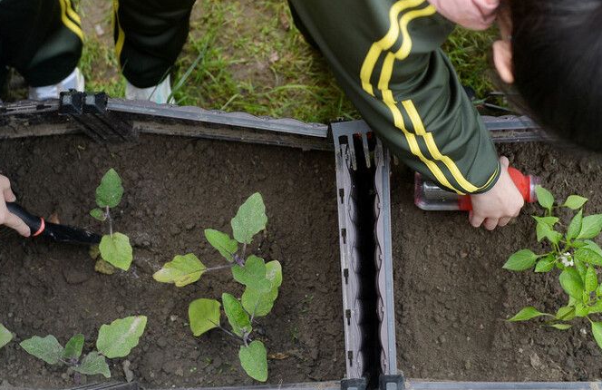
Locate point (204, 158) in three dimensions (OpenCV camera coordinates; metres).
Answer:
(-0.20, -0.08, 1.56)

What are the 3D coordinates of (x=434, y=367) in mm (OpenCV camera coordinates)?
(264, 338, 1452)

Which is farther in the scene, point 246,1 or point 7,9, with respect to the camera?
point 246,1

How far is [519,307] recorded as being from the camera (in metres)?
1.47

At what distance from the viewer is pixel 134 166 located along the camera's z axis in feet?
5.14

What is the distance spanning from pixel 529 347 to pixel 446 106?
0.62 m

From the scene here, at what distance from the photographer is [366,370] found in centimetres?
145

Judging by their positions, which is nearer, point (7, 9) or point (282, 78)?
point (7, 9)

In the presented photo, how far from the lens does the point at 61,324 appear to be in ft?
5.05

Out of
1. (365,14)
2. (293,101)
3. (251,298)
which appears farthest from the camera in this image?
(293,101)

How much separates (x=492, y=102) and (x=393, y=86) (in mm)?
765

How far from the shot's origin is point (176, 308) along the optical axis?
5.02 feet

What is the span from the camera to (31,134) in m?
1.56

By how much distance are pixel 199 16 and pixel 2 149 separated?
651mm

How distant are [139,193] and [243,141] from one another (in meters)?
0.25

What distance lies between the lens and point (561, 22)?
2.36 feet

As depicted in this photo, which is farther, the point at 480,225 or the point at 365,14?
the point at 480,225

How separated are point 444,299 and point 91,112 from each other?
78 centimetres

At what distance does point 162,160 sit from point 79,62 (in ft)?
1.80

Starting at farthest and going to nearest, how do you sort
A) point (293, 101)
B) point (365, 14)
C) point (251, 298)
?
point (293, 101)
point (251, 298)
point (365, 14)

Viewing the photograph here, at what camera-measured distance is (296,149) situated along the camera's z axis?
1.53 meters

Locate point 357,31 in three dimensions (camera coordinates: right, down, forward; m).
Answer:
(0.07, -0.20, 0.89)

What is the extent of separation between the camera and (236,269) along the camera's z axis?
136 cm
